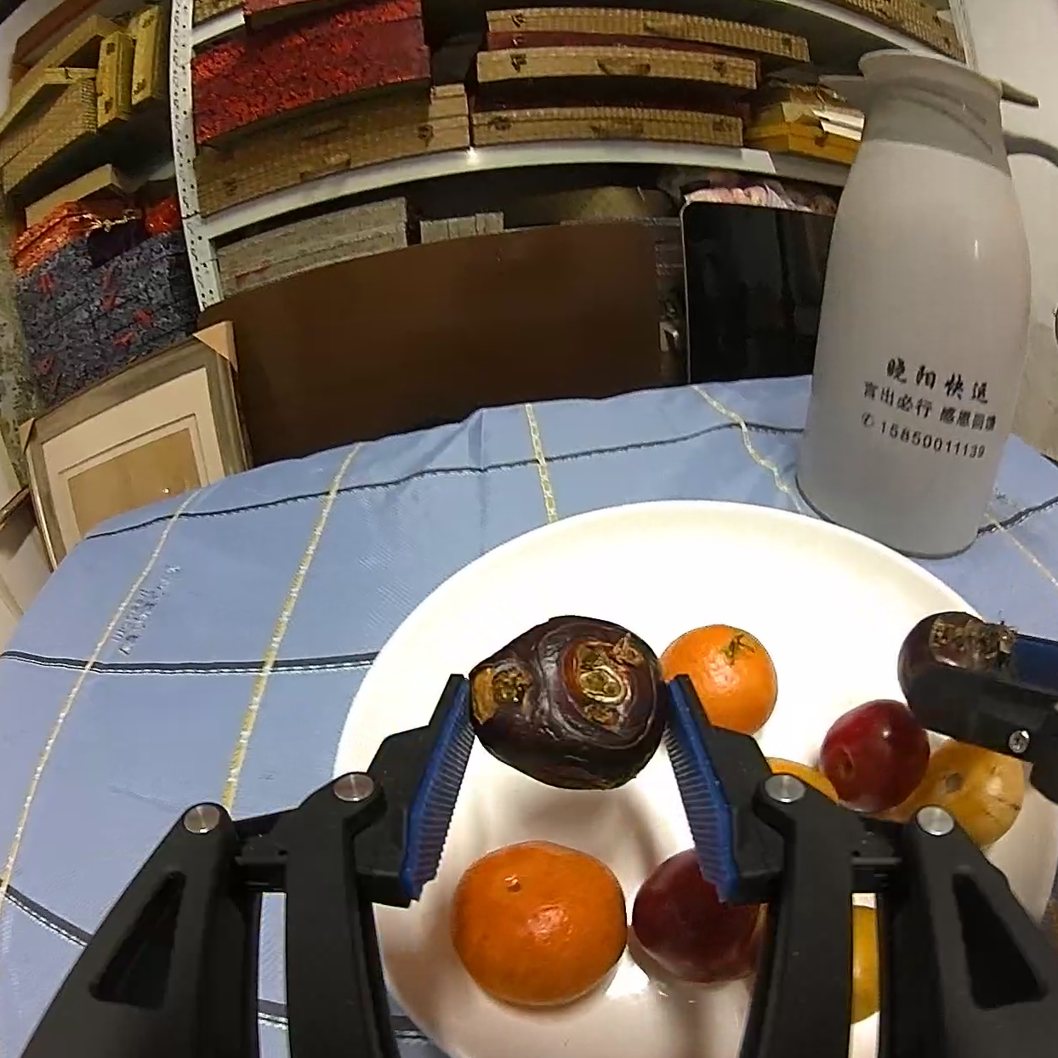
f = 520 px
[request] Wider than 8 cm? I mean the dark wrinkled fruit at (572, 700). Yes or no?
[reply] no
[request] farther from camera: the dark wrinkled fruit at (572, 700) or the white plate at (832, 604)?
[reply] The white plate, by depth.
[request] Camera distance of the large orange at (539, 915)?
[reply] Around 10.2 cm.
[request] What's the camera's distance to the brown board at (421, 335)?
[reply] It's about 87.9 cm away.
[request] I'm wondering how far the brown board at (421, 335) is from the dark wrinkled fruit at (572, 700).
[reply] Approximately 93.1 cm.
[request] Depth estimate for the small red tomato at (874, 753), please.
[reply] About 13.4 cm from the camera.
